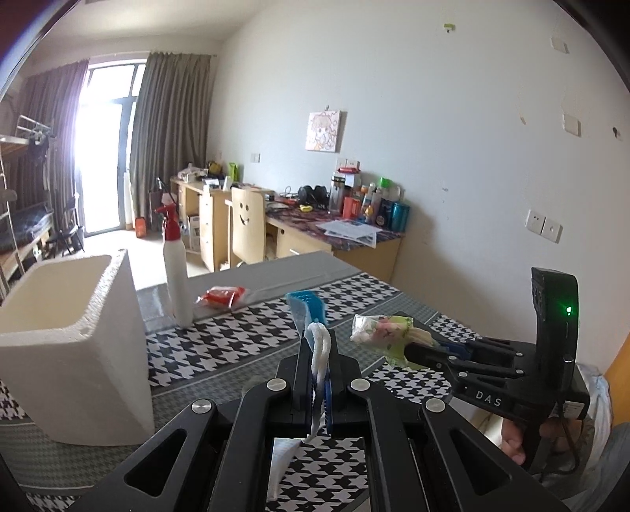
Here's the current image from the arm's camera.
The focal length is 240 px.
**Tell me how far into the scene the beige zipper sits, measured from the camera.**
Not visible.

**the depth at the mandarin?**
Not visible.

**Point to a red packet.**
(223, 296)

